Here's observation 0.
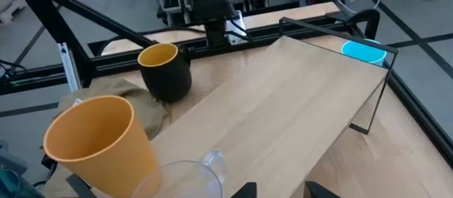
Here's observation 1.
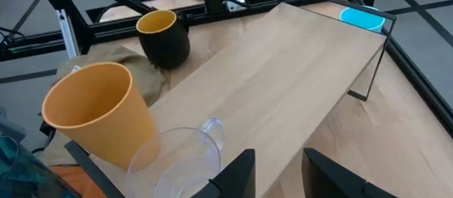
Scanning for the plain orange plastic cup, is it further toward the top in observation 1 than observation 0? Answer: yes
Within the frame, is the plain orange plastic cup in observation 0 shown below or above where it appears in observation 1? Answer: below
